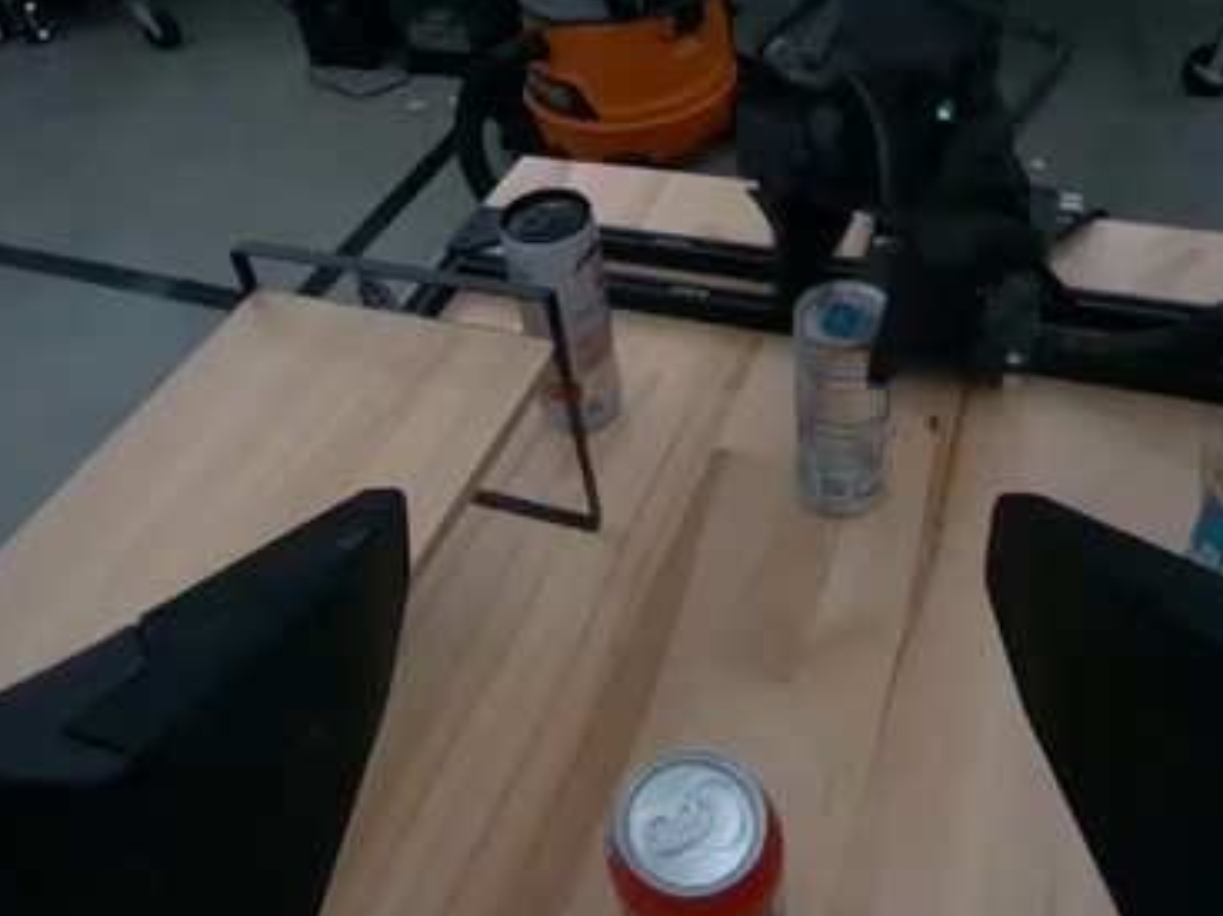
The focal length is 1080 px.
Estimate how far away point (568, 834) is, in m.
0.512
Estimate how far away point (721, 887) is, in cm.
36.6
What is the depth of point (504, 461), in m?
0.705
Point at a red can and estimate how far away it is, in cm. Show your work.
Location: (694, 821)
Endpoints: (608, 849), (781, 849)
Span in the image = 781 − 608 = 173 px
Actual span ≈ 6.1 cm
Depth = focal length × actual span / span in the image = 1080 × 6.1 / 173 = 38.1 cm
